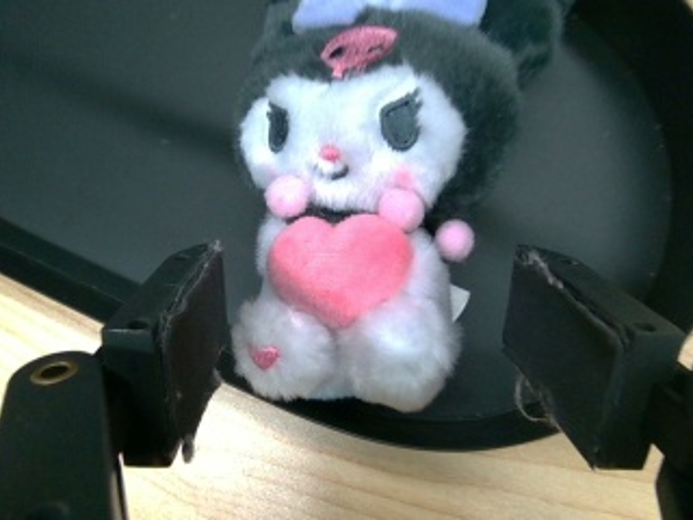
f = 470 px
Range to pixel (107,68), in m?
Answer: 0.169 meters
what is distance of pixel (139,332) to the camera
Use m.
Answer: 0.065 meters
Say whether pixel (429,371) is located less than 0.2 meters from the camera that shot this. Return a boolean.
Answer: true
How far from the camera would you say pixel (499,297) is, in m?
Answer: 0.146 meters
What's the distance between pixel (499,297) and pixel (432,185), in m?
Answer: 0.056 meters
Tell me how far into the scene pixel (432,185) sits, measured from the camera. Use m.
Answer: 0.106 meters
